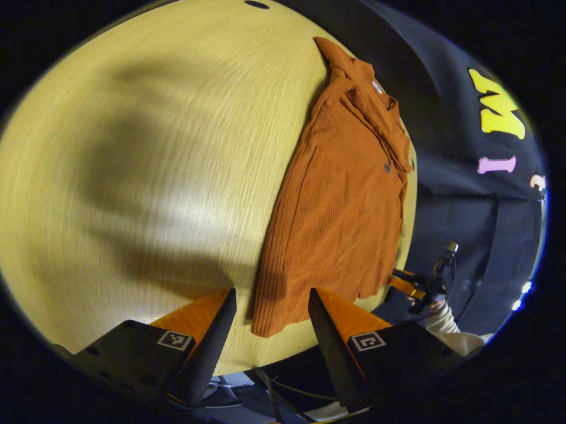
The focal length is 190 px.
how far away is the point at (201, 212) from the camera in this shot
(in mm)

111

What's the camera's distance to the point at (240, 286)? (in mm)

135

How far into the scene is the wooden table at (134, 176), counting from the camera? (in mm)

80

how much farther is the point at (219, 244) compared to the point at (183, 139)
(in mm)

26

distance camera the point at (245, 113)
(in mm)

121

